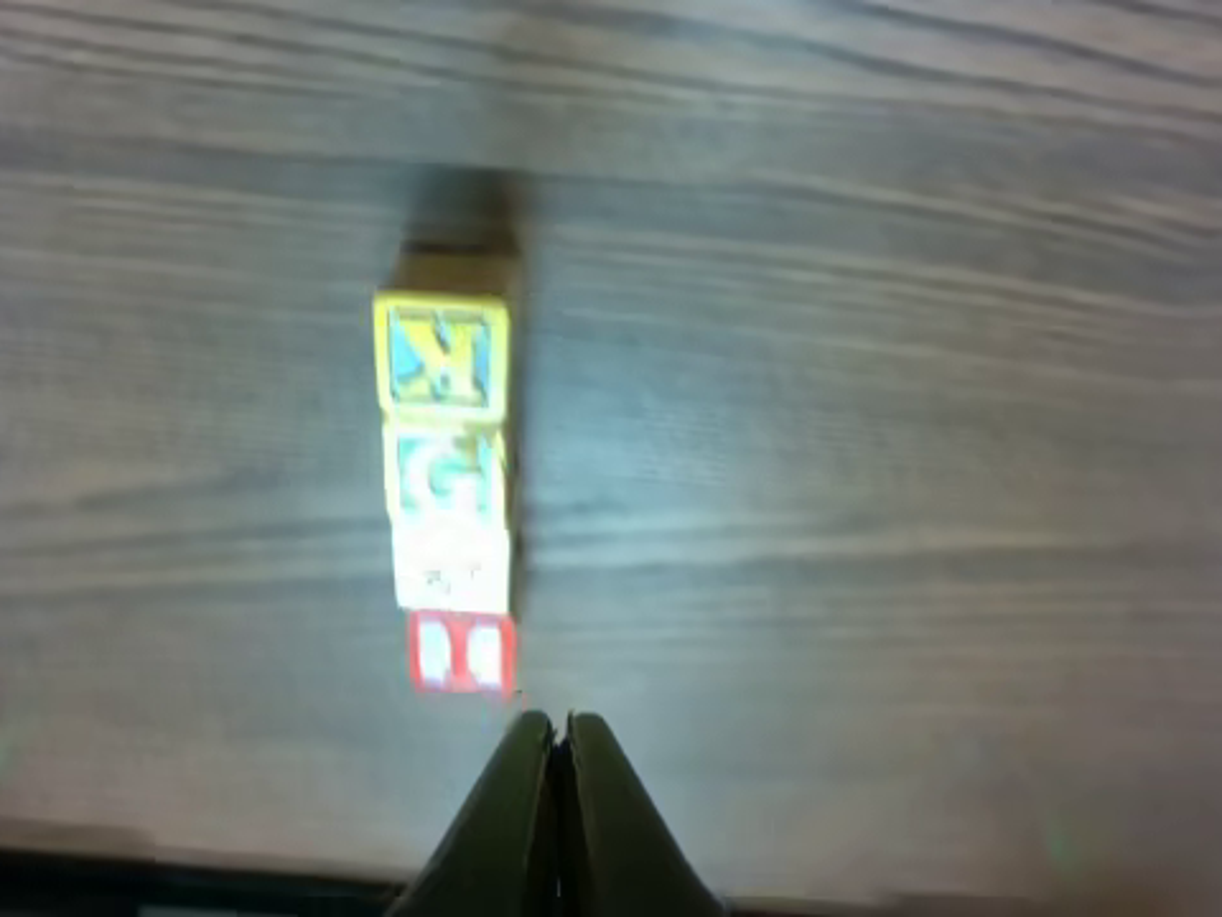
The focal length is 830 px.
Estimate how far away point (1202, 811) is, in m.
0.30
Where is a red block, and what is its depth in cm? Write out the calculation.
Pixel: (464, 645)
Edge pixels: (409, 651), (516, 654)
Span in pixels = sqrt((516 - 409)^2 + (654 - 651)^2) = 107 px
Actual span ≈ 3.0 cm
Depth = focal length * actual span / span in pixels = 830 * 3.0 / 107 = 23.3 cm
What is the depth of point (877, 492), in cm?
23.2
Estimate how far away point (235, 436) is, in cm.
23.2
